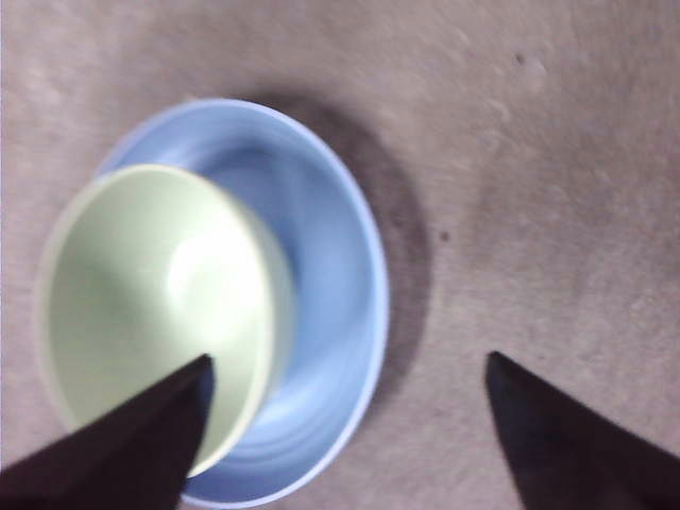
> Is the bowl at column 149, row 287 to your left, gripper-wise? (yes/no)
yes
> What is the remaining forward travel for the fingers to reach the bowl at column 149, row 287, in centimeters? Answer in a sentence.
Along where the gripper points, the separation between its tips and the bowl at column 149, row 287 is 14.1 centimeters.
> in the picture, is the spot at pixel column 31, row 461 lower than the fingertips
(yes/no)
Yes.
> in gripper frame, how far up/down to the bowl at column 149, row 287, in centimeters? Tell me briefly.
It's 4.3 centimeters down.
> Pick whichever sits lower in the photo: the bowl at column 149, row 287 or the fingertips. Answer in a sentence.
The fingertips are lower in the photo.
